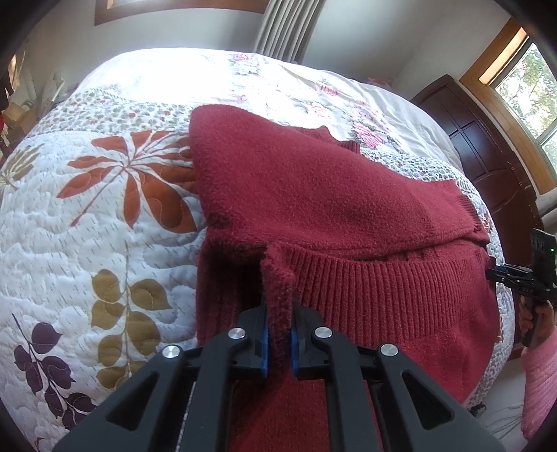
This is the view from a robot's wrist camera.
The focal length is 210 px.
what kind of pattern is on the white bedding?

it's printed with leaves and flowers, including big reddish-brown leaves.

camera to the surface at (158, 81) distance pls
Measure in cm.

Roughly 53.0 cm from the viewpoint.

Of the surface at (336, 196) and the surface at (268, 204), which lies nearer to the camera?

Going with the surface at (268, 204).

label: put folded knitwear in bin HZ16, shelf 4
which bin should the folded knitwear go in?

it should go in bin HZ16.

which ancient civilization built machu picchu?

the inca

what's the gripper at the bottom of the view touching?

it's pinching a fold of the dark red fabric.

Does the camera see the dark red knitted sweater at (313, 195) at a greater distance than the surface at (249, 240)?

yes

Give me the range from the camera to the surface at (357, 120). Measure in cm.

That's 68.4 cm.

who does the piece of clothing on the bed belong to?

can't tell from the photo

